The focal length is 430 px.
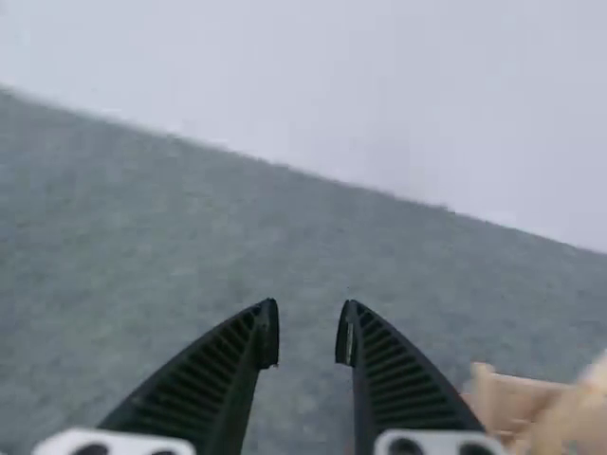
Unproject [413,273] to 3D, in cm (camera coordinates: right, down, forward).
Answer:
(9.6, 4.3, 40.3)

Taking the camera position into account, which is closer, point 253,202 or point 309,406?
point 309,406

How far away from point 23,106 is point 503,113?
1.545 feet

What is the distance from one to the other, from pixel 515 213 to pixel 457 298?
157mm

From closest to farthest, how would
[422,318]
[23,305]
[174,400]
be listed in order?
[174,400] → [23,305] → [422,318]

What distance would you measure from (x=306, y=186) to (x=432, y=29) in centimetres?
18.3

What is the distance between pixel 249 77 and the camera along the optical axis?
1.371 ft

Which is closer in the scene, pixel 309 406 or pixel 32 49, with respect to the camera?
pixel 309 406

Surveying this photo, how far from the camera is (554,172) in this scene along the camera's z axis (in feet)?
1.474

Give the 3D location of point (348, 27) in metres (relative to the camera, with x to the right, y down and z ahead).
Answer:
(0.031, -0.175, 0.373)

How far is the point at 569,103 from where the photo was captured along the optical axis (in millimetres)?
394

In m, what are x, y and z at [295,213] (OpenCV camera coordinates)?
(-0.017, -0.014, 0.416)

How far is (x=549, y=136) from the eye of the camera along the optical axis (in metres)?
0.421

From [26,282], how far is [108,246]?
0.200 feet

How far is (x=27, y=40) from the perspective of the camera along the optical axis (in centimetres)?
41.0

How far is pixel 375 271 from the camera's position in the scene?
1.293ft

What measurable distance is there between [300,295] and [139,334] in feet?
0.414

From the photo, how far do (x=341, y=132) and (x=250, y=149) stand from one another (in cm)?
10.1

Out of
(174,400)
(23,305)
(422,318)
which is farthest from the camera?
(422,318)

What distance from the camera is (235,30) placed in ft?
1.266

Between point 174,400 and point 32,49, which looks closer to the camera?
point 174,400

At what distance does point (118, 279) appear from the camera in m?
0.332

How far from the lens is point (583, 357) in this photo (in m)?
0.385
